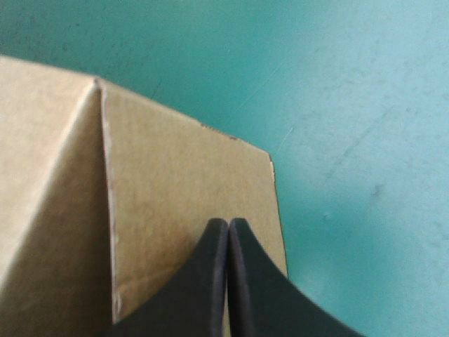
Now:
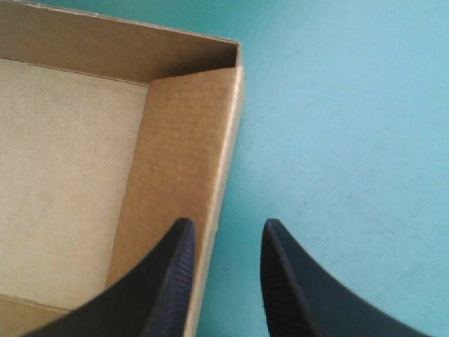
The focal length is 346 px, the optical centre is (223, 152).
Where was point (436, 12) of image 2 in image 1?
out of view
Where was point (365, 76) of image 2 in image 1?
out of view
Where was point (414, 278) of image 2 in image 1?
[383, 128]
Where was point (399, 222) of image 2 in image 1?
[358, 73]
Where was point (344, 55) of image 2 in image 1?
out of view
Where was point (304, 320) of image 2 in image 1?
on the gripper
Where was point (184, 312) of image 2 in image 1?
on the gripper
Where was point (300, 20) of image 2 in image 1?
out of view
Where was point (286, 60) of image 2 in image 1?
out of view
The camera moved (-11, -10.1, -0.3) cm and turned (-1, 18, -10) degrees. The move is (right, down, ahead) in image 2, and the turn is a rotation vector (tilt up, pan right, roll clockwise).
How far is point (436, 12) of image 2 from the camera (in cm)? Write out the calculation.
In image 1: out of view, so can't triangulate
Depth by eye ≈ 27.8 cm
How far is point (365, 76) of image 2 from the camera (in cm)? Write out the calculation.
In image 1: out of view, so can't triangulate
Depth by eye ≈ 27.4 cm
